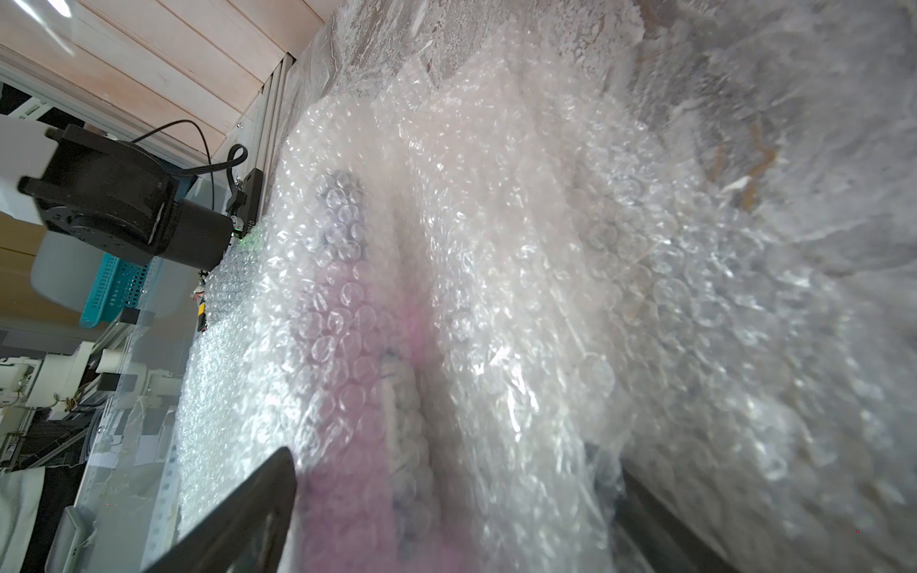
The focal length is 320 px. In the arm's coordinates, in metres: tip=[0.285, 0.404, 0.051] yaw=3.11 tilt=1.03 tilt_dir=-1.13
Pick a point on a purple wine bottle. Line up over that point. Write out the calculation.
Purple wine bottle: pixel (348, 346)
Spot straight below the gripper: (499, 457)
Offset right in the picture ≈ -0.033 m
Offset up in the picture ≈ 0.035 m
Picture right, in the arm's axes = (cos(yaw), sin(yaw)) = (cos(3.11), sin(3.11)) = (-1.000, 0.032)
Picture up, in the arm's axes = (-sin(yaw), cos(yaw)) = (-0.032, -1.000)
Move = offset right × picture right + offset up × picture up = -0.033 × (-1.000, 0.032) + 0.035 × (-0.032, -1.000) = (0.032, -0.036) m
Target = tip + move = (0.285, 0.404) + (0.032, -0.036) = (0.317, 0.368) m
Length of the move = √(0.032² + (-0.036)²) = 0.048 m
Lined up already (within 0.02 m)? 0.048 ≥ 0.02, so no
